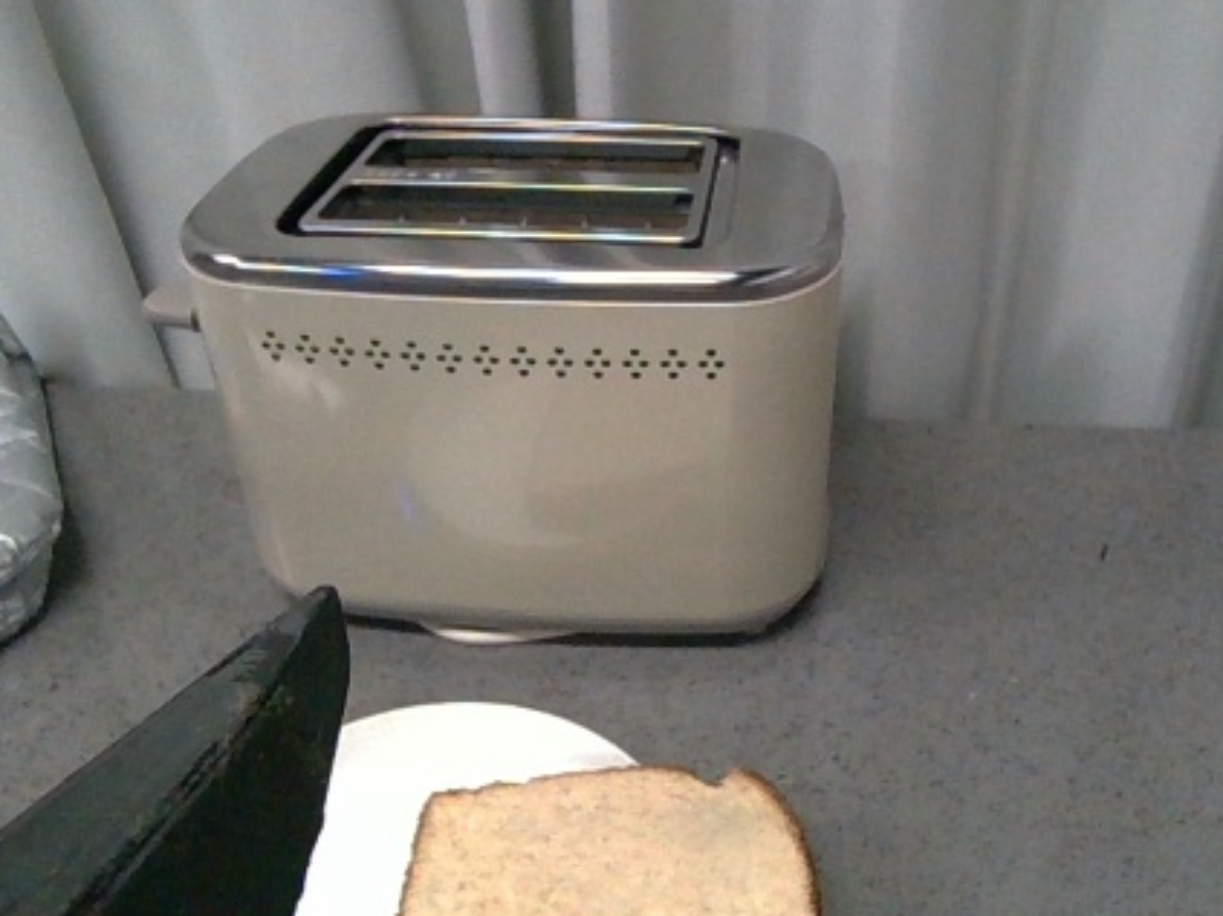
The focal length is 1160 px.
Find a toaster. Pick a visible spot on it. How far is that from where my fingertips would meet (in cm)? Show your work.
Where the fingertips would meet: pixel (791, 619), depth ≈ 10.0 cm
Toaster: pixel (513, 379), depth ≈ 41.7 cm
Forward = object depth - fingertip depth = 41.7 - 10.0 = 31.7 cm
Right of the fingertips ≈ -7.6 cm
Down from the fingertips ≈ -1.6 cm
Distance = √(forward² + right² + down²) = √(31.7² + (-7.6)² + (-1.6)²) = 32.6 cm
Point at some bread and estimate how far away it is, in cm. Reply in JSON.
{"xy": [617, 905], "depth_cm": 35.8}
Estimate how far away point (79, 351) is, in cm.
66.5
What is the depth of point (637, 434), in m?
0.427
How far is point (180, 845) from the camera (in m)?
0.073
